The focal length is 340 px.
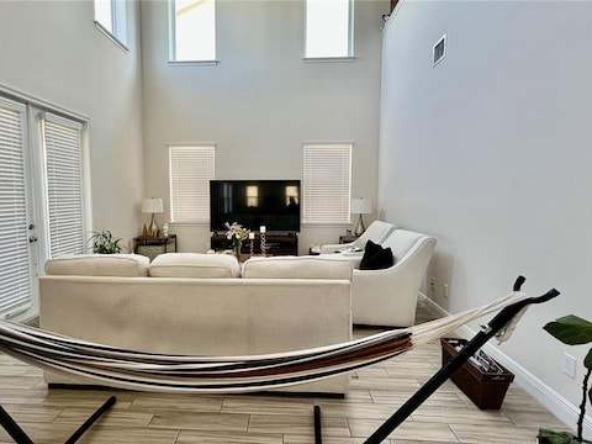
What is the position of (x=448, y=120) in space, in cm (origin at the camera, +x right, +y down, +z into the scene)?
(144, -97, 334)

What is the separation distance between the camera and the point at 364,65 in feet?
19.1

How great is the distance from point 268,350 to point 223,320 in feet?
1.05

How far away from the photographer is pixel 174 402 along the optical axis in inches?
78.3

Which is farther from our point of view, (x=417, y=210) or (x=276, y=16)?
(x=276, y=16)

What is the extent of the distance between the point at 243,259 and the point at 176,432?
7.99 feet

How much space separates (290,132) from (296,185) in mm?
955

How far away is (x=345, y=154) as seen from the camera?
5998mm

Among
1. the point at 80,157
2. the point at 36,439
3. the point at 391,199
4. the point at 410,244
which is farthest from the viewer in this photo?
the point at 391,199

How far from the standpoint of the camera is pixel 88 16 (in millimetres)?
4105

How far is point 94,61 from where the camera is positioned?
4.30 metres

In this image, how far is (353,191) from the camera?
19.7 ft

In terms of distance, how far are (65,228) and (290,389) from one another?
3.36 m

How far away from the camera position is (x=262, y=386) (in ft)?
4.53

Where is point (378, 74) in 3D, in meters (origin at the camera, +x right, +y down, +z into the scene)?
(1.36, -2.50, 5.84)

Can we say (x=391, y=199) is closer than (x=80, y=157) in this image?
No

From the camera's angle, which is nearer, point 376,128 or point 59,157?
point 59,157

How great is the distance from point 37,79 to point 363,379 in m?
4.16

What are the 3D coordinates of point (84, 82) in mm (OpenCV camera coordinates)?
(-2719, -1794, 4119)

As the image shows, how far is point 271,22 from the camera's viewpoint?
574 centimetres

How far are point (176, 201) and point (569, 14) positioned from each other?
554 cm

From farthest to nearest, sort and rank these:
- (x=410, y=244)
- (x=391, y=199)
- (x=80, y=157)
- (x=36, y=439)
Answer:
1. (x=391, y=199)
2. (x=80, y=157)
3. (x=410, y=244)
4. (x=36, y=439)

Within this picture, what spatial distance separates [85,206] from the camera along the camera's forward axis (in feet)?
13.9
